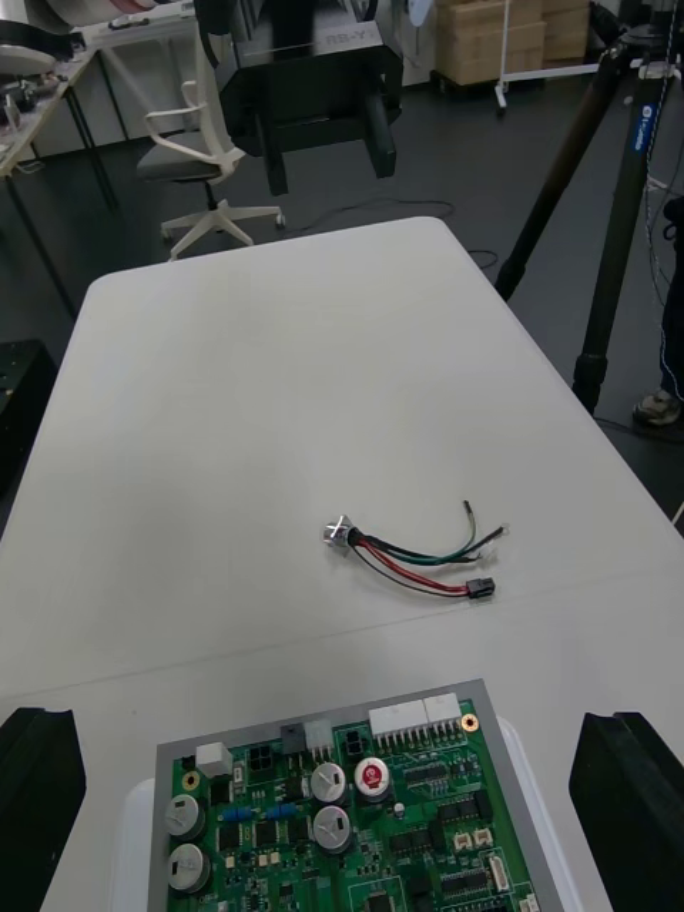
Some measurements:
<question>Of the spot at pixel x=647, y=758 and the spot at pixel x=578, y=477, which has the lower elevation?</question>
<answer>spot at pixel x=578, y=477</answer>
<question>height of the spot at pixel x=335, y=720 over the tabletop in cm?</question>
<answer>14.8</answer>
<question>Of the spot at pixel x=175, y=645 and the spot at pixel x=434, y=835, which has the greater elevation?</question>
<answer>spot at pixel x=434, y=835</answer>
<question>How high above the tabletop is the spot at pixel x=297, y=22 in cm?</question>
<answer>42.8</answer>
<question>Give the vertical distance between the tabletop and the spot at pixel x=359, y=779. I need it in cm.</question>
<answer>16.0</answer>
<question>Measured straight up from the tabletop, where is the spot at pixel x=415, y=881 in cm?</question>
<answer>14.4</answer>
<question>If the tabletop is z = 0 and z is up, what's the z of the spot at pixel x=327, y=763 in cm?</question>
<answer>16.0</answer>
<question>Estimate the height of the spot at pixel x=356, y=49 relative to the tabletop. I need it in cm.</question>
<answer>41.3</answer>
